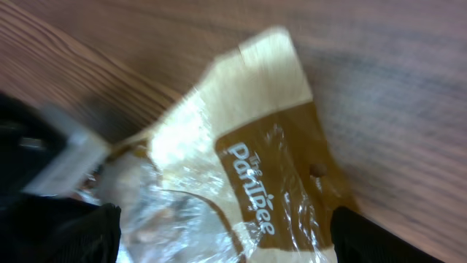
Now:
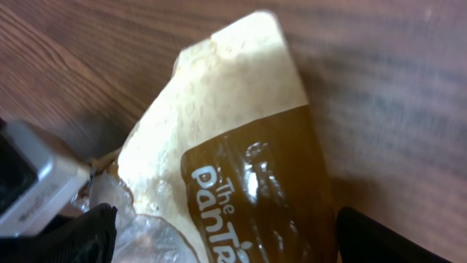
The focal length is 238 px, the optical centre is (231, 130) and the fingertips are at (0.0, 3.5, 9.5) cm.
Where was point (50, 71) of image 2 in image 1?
[55, 58]
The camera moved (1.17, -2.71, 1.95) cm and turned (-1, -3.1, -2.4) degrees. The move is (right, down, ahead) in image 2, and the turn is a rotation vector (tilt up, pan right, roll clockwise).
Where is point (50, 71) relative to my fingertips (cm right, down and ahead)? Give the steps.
Same point in image 1: (55, 58)
Lens distortion: small
Corrected for the turn = (55, 58) rotated by (1, 3.1, 2.4) degrees = (76, 49)
Parallax in x = 76 - 50 = 26 px
Pixels from centre = 76 - 231 = -155 px
Depth = (focal length * move right - pixels from centre * move ahead) / parallax = (238 * 1.17 - (-155) * 1.95) / 26 = (278.46 - (-302.25)) / 26 = 580.71 / 26 = 22.3 cm
Right of the camera: about -17.2 cm
Down from the camera: about -5.6 cm
From the fingertips = (right, down, depth) - fingertips = (-17.2, -5.6, 22.3) - (0.0, 3.5, 9.5) = (-17.2, -9.1, 12.8) cm
Is that point where the fingertips would close? no
